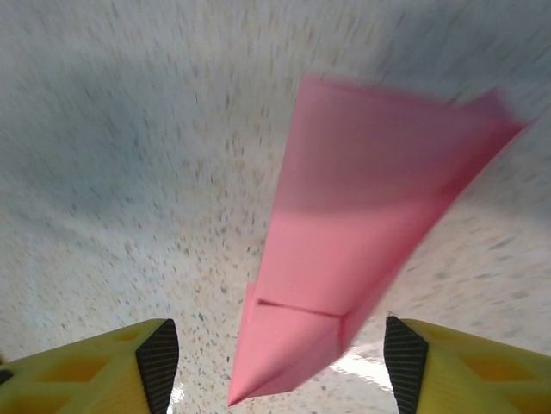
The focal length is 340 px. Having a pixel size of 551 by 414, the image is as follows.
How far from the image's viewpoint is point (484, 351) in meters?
0.070

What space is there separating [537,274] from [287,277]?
0.102 metres

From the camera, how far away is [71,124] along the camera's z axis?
0.246 metres

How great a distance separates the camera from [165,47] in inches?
7.72

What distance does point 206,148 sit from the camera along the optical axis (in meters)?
0.190

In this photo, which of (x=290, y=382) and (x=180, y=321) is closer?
(x=290, y=382)

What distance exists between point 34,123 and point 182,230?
0.566 feet

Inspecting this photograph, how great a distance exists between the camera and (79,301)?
0.266 m

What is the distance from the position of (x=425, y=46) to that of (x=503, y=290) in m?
0.101

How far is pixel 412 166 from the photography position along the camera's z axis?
0.436 ft

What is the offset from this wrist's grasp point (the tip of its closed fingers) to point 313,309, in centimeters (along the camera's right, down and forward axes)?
(1.7, 1.3, 7.1)

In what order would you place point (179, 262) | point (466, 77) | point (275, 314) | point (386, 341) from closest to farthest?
point (386, 341), point (466, 77), point (275, 314), point (179, 262)

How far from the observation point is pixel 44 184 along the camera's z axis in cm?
27.2

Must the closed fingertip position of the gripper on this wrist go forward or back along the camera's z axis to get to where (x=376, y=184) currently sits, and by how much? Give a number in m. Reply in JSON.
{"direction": "forward", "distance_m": 0.046}

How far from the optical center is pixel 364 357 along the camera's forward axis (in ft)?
0.524

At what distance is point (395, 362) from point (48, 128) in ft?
0.954

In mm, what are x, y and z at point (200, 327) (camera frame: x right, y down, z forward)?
(-47, 72, 207)

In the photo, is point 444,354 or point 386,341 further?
point 386,341

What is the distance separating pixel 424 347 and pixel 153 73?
0.665 ft

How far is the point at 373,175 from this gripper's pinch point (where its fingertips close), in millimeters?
77

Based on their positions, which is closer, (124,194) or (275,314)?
(275,314)

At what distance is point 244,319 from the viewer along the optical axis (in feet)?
0.621

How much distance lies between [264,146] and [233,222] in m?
0.046

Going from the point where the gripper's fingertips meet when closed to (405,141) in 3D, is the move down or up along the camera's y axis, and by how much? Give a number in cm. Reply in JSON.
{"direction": "up", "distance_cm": 6.2}

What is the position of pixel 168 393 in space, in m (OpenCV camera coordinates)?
(-0.028, 0.048, 0.087)

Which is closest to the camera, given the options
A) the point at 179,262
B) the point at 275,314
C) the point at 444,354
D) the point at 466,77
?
the point at 444,354

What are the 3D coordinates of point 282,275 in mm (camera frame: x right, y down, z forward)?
(3, 32, 168)
